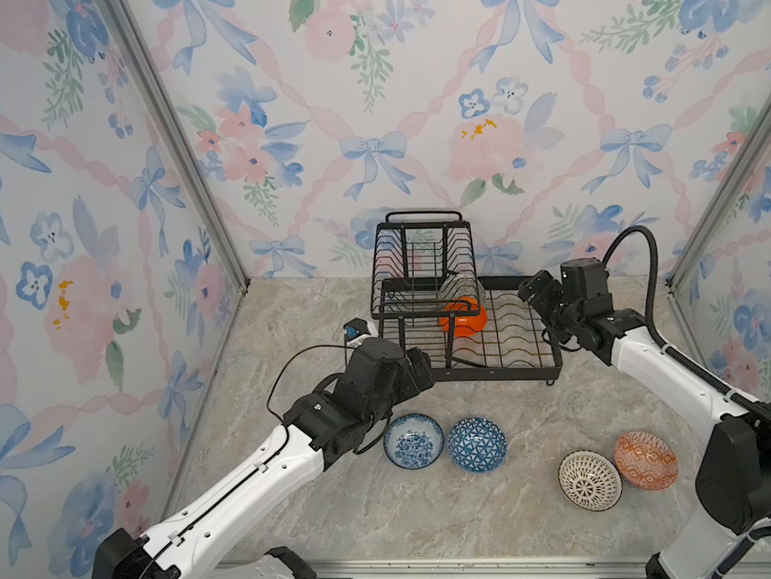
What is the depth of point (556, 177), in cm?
102.7
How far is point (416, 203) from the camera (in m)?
1.073
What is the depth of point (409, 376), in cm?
68.6
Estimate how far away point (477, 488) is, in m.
0.884
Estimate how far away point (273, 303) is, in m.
1.185
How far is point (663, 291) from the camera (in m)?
1.231
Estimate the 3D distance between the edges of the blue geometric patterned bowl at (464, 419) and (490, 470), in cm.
10.9
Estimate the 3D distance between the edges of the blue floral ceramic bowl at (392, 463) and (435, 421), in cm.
11.7
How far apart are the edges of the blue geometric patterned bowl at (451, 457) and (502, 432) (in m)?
0.114
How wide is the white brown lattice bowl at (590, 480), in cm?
11.1
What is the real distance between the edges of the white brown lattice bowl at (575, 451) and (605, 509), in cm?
11.3
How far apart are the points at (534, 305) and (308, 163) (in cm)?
59.4
